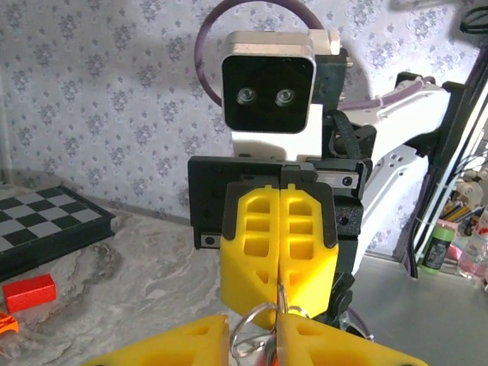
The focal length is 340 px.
In terms of width, is the red block near 24,294 smaller than 21 millimetres?
A: Yes
B: No
Answer: B
Tell me which way the red block near 24,294 should move sideways to be centred in the frame.
A: right
B: left
Answer: A
